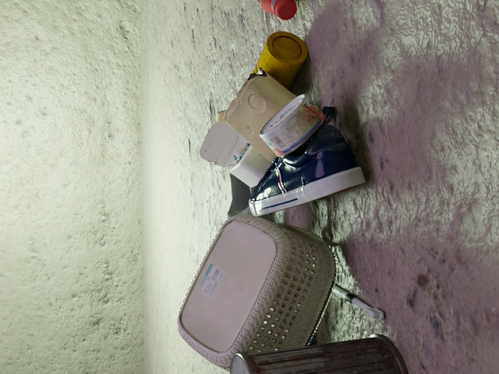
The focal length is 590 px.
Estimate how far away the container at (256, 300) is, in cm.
88.7
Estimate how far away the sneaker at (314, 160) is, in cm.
89.9
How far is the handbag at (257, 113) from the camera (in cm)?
94.9
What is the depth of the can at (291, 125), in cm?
80.3
